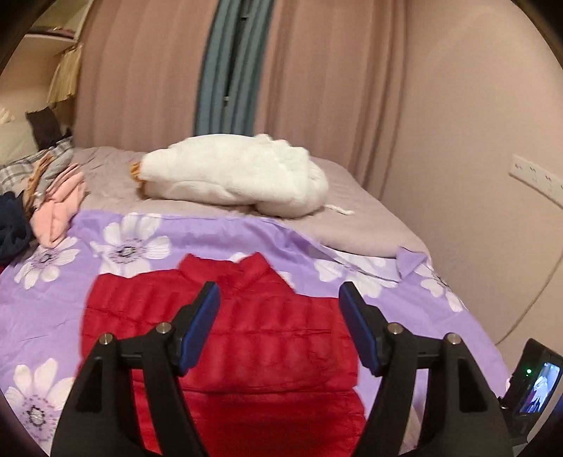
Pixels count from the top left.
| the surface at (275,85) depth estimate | 104.9 centimetres |
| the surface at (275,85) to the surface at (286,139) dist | 34.5 centimetres |
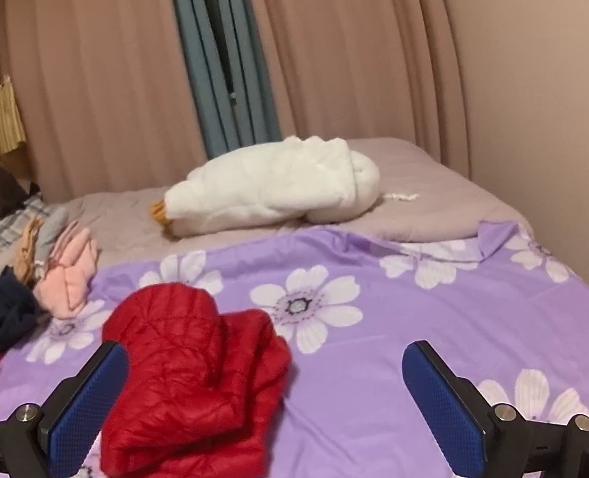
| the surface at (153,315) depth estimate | 45.4 centimetres |
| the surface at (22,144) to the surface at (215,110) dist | 104.8 centimetres |
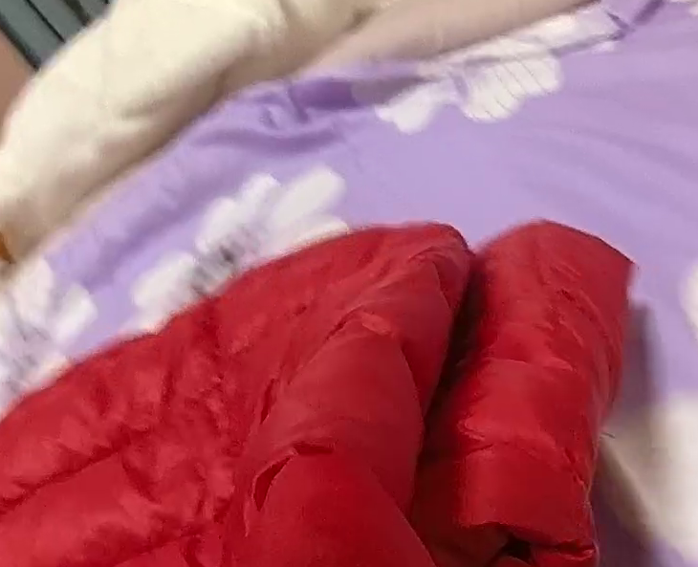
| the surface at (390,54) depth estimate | 50.5 centimetres |
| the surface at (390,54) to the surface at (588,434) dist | 46.1 centimetres |
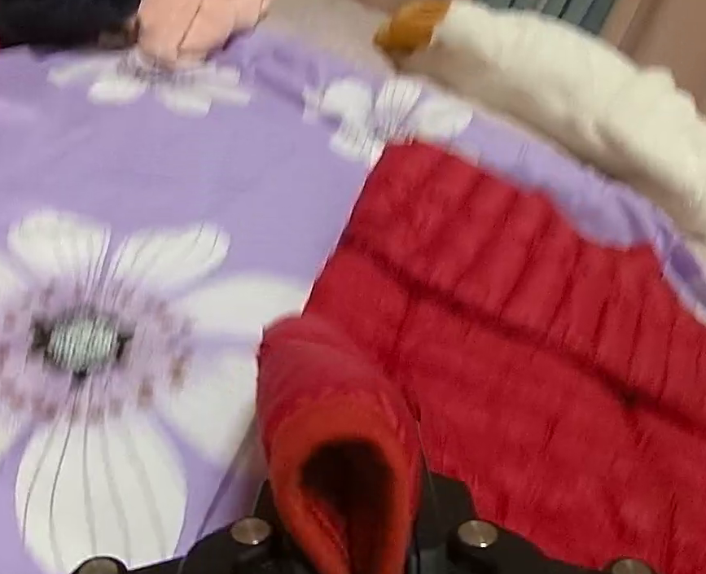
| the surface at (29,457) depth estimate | 15.3 centimetres |
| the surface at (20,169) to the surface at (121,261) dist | 13.4 centimetres |
